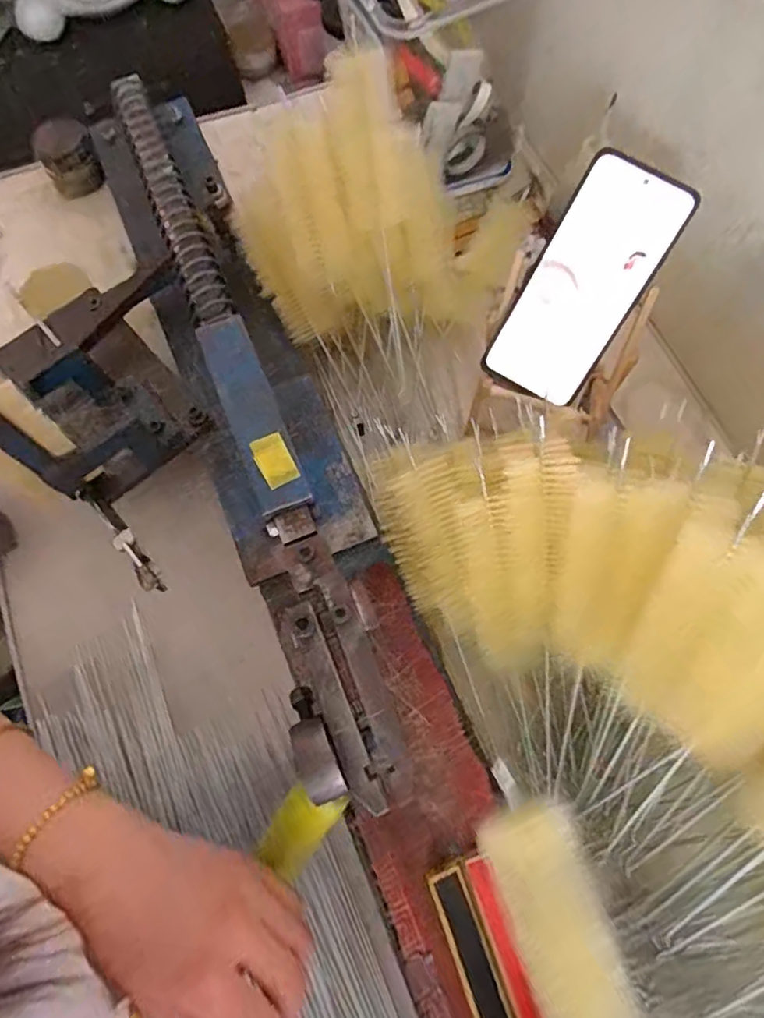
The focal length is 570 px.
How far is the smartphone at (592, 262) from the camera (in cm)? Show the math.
Edge pixels: (652, 170), (525, 394)
Actual size across the view ≈ 18.5 cm
Size in pixels = √((652 − 525)² + (394 − 170)²) = 257 px
Distance = focal length × actual size ÷ size in pixels = 570 × 18.5 ÷ 257 = 41.0 cm
